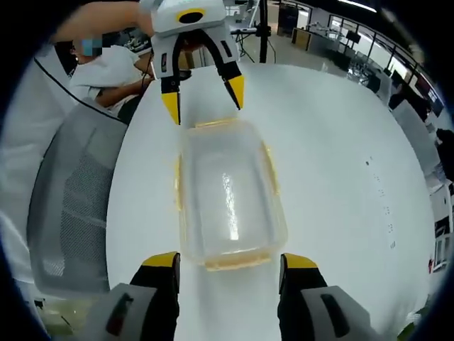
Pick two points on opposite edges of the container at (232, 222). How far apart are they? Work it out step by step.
Real size ≈ 16.1 cm
Edges: (177, 201), (278, 188)
Size in the image = √((278 - 177)² + (201 - 188)²) = 102 px
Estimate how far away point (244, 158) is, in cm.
25.7
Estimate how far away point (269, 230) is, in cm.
20.5
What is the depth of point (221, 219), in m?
0.216
